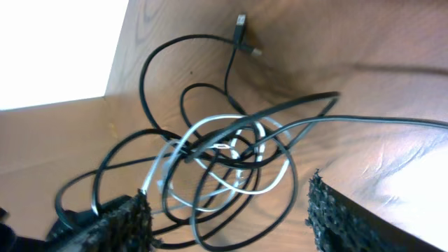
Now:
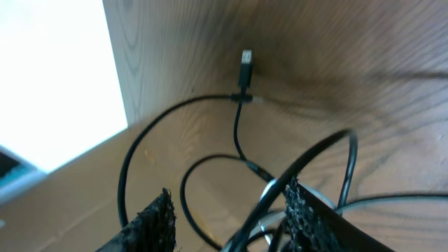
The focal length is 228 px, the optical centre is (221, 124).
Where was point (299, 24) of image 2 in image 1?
[301, 43]
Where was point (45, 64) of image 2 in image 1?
out of view
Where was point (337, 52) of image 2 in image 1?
[321, 71]
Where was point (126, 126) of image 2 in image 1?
[102, 95]
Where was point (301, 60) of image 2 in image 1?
[293, 71]
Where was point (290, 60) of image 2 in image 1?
[285, 69]
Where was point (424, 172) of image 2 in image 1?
[352, 179]
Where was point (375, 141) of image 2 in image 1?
[326, 149]
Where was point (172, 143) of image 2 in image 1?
[146, 122]
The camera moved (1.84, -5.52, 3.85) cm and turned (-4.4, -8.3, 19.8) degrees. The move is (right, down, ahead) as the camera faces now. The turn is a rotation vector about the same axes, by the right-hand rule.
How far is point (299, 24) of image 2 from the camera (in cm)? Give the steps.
Same point in image 1: (301, 43)
Lens distortion: small
Corrected for the turn = (301, 43) rotated by (4.4, 8.3, -19.8) degrees = (304, -13)
Parallax in y = -13 − 24 = -37 px
Pixels from centre = -13 − 124 = -137 px
Depth = (focal length × move down − pixels from centre × move ahead) / parallax = (228 × (-5.52) − (-137) × 3.85) / (-37) = (-1258.56 − (-527.45)) / (-37) = -731.11 / (-37) = 19.8 cm
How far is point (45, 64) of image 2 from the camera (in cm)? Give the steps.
Same point in image 1: out of view, so can't triangulate
Estimated depth ≈ 50.8 cm
